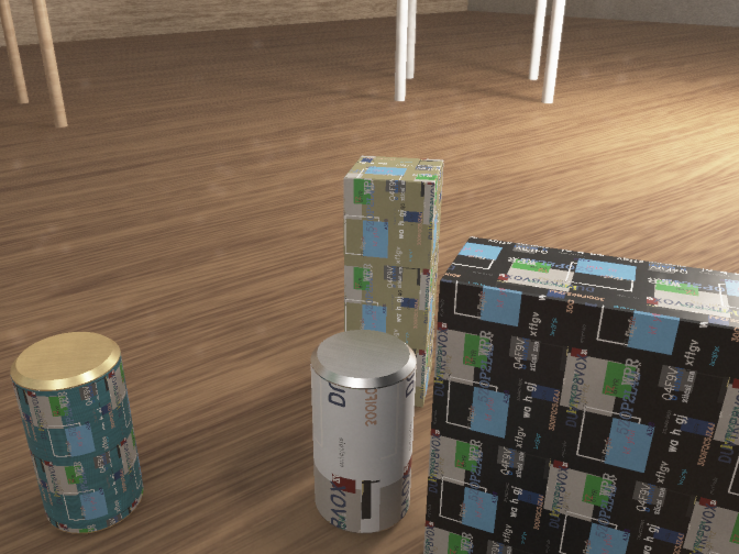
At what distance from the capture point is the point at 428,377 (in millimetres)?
603

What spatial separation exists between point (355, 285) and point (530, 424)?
23.3 centimetres

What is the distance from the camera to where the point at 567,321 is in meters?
0.307

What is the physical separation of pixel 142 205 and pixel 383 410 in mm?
763

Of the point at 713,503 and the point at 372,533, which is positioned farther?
the point at 372,533

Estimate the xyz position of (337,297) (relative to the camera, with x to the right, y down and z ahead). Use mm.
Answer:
(-37, 23, 762)

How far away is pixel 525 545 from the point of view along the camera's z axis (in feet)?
1.202

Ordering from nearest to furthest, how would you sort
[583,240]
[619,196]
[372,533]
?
1. [372,533]
2. [583,240]
3. [619,196]

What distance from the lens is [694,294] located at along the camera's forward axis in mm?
310

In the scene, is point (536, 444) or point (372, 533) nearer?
point (536, 444)

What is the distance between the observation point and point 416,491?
0.486 m

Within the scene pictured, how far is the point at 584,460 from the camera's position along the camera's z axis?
0.332 metres

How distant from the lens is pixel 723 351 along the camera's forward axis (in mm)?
288

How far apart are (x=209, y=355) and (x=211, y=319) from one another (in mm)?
74

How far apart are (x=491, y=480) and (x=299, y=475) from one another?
18.6cm

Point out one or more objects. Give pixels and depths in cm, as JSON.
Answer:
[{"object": "box", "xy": [394, 252], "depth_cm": 52.2}, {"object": "can", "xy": [79, 430], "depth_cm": 40.4}]

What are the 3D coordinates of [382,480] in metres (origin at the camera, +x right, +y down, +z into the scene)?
(0.008, 0.128, 0.428)

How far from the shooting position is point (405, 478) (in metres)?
0.443
